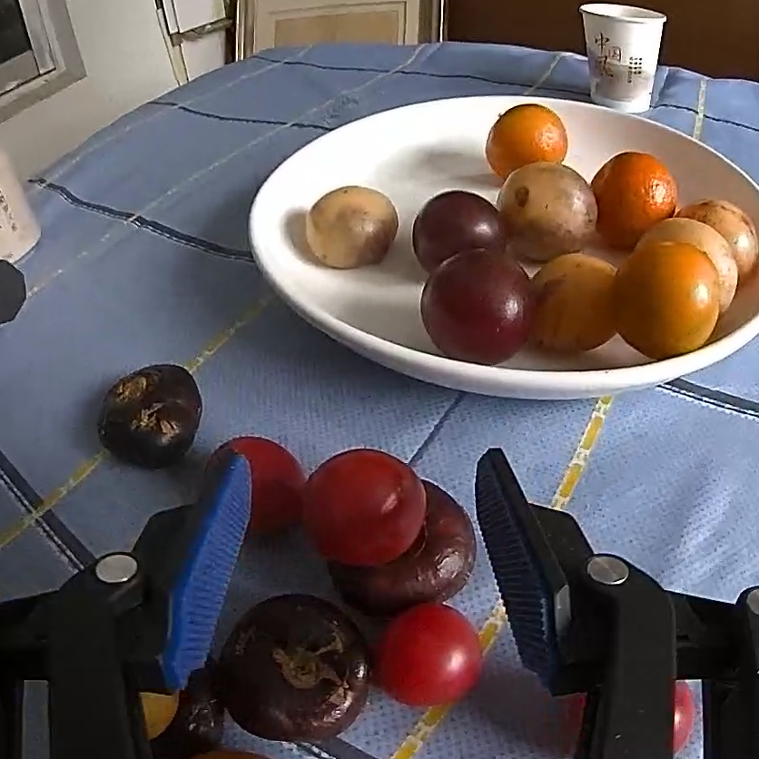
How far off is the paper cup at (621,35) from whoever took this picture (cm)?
36.6 cm

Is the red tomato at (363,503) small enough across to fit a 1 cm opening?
no

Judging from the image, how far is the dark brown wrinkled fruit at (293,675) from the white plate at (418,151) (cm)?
29.8 cm

